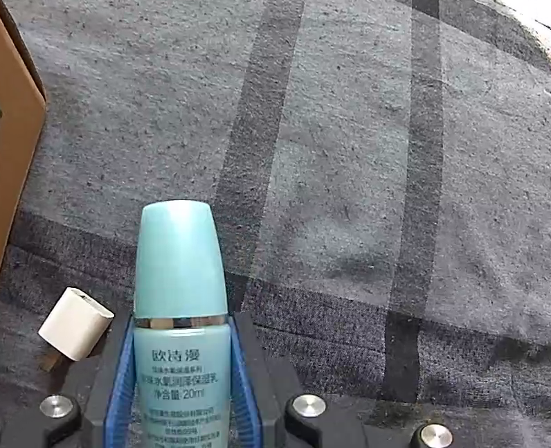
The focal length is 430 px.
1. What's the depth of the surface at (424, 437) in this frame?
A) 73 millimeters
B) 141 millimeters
A
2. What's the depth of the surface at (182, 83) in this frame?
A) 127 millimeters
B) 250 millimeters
B
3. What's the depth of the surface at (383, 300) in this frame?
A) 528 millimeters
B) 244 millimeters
B
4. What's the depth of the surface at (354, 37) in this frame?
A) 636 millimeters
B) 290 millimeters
B
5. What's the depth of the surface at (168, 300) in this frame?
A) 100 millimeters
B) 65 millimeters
A
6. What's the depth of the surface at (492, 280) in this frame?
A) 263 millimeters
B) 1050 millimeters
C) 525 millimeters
A
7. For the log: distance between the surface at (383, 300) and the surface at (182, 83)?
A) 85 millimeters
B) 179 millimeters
B
